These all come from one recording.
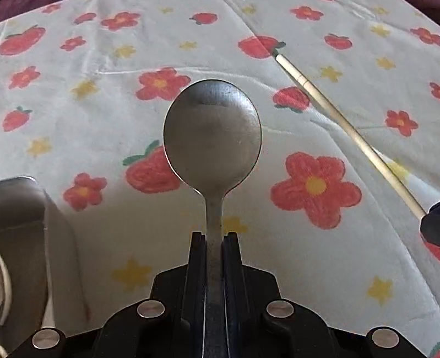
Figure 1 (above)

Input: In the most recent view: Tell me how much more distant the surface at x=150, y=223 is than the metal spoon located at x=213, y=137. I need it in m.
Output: 0.093
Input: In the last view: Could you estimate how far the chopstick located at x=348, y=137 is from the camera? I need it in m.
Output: 0.280
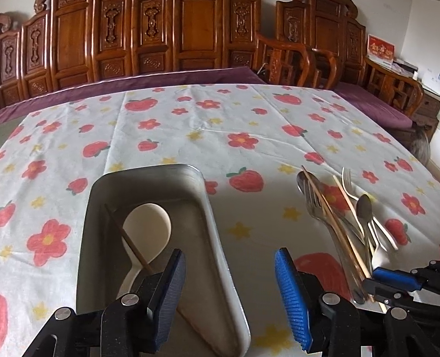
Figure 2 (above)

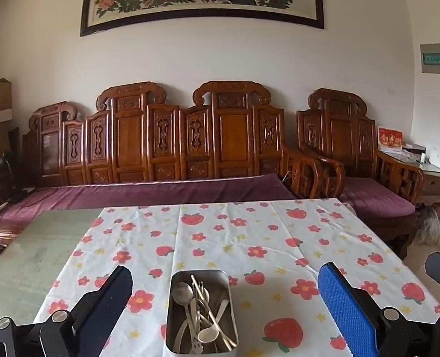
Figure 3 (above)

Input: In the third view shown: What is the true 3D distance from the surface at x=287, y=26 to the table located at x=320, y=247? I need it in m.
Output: 1.515
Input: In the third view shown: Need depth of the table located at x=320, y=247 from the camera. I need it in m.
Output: 0.623
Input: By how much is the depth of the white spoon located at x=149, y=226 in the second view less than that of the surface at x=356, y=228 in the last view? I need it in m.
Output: 0.480
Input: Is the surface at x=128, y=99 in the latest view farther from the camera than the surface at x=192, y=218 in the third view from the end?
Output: Yep
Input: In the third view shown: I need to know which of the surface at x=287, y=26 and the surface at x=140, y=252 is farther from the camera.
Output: surface at x=287, y=26
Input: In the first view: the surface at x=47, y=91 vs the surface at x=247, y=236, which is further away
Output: surface at x=47, y=91
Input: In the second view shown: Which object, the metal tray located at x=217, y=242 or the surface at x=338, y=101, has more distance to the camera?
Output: surface at x=338, y=101
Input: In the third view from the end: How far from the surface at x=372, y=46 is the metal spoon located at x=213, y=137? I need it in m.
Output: 0.332
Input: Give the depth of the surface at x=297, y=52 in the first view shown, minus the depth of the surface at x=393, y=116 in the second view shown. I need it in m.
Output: -0.559
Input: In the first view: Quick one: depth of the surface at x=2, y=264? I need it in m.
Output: 0.183
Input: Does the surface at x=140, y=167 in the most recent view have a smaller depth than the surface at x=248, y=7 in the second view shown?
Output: Nope
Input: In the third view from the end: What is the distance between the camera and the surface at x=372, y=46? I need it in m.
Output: 0.369
